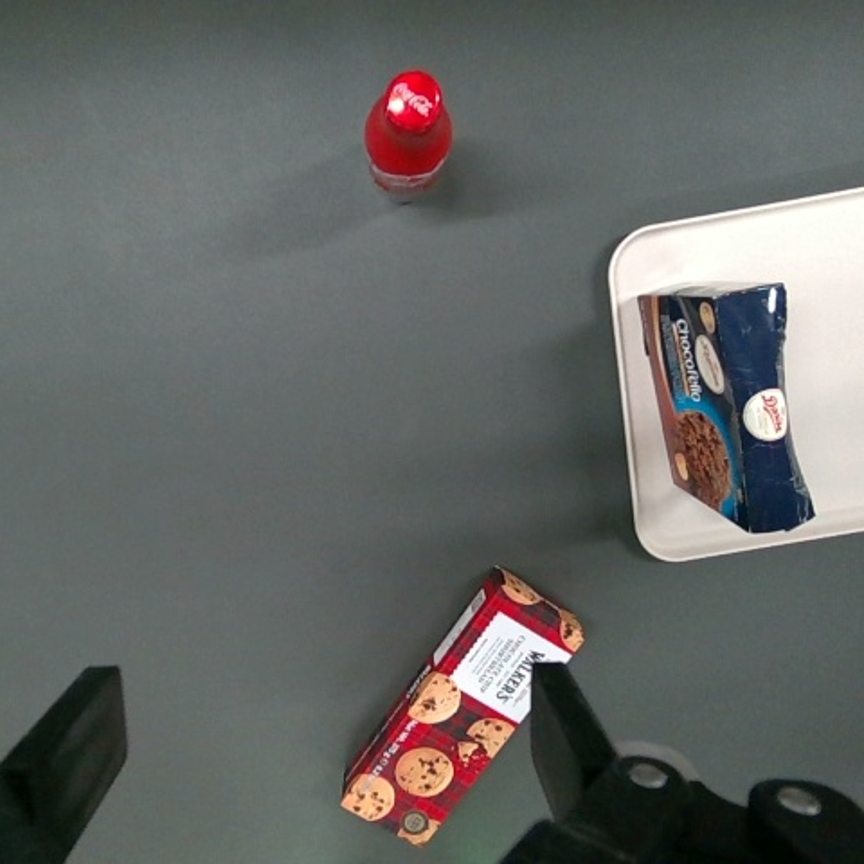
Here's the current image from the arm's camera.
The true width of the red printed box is 9 cm.
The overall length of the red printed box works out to 23 cm.
